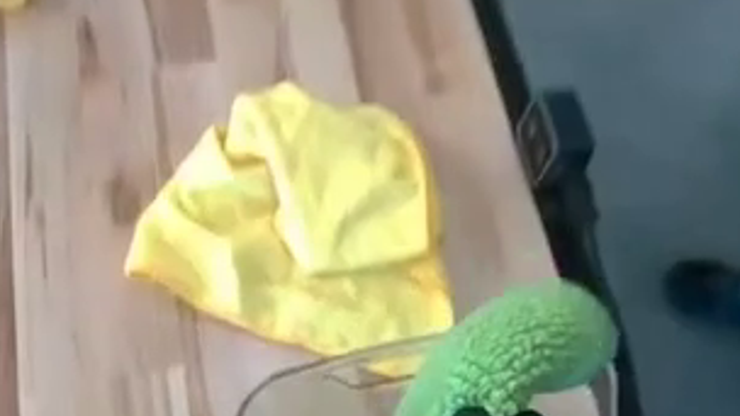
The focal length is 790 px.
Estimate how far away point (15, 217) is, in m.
0.467
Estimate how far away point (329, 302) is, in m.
0.462
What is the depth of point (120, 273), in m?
0.461
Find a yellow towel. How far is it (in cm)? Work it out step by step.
Pixel: (288, 232)
Endpoints: (173, 175), (440, 259)
Span in the image = √((440 − 173)² + (259 − 175)²) = 280 px
True span ≈ 16.6 cm
Depth = focal length × true span / span in the image = 790 × 16.6 / 280 = 46.8 cm
